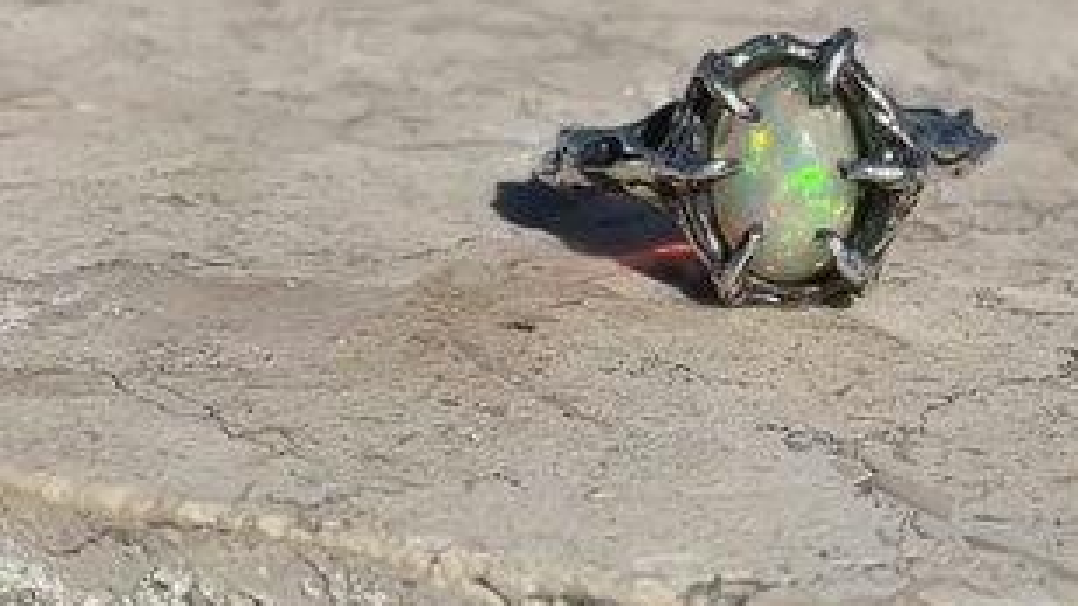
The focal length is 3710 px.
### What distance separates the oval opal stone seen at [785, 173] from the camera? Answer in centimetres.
17.0

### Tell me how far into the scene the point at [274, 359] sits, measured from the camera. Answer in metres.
0.166

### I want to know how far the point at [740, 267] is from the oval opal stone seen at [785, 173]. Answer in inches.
0.2

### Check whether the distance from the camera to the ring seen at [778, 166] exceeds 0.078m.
yes

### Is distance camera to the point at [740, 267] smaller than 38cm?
yes

